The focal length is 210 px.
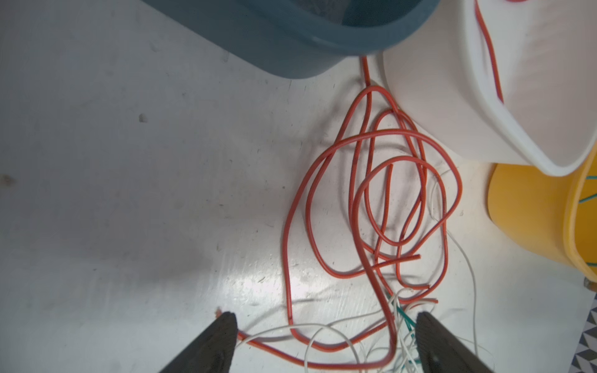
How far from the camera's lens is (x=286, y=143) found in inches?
4.93

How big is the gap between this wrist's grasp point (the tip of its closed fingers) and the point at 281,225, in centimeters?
5.7

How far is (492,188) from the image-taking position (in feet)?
0.688

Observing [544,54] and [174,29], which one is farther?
[544,54]

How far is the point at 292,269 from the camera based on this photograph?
141 millimetres

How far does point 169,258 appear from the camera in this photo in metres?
0.106

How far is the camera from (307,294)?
15.0 centimetres

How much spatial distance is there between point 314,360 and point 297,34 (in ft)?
0.629

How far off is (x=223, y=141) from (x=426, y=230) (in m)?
0.181

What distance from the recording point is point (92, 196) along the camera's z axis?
90mm

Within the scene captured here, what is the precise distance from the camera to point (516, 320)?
300 millimetres

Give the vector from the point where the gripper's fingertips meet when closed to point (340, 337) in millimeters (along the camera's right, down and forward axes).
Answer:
(19, 55, 77)

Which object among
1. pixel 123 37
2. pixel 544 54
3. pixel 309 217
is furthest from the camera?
pixel 544 54

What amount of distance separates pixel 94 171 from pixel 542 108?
307 mm

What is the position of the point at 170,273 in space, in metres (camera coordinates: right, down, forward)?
(-0.076, 0.036, 0.107)

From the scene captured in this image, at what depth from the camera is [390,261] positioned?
0.550 feet

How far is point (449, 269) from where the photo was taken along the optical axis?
0.217 m

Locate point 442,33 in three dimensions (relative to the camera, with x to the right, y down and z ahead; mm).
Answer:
(59, -74, 99)

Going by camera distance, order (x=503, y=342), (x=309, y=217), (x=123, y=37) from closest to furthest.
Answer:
1. (x=123, y=37)
2. (x=309, y=217)
3. (x=503, y=342)

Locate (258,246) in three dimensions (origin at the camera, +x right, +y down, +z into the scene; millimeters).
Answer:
(-36, 27, 127)

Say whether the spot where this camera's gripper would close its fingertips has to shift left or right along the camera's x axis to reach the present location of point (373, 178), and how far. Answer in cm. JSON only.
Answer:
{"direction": "right", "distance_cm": 4.4}

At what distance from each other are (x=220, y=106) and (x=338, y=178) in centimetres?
8.2

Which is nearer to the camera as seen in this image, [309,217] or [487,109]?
[487,109]

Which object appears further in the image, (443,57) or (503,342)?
(503,342)

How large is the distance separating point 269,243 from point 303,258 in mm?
27

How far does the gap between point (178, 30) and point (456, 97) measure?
5.49 inches

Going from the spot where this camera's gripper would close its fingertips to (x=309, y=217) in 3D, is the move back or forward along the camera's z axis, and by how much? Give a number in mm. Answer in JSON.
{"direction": "forward", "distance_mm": 43}
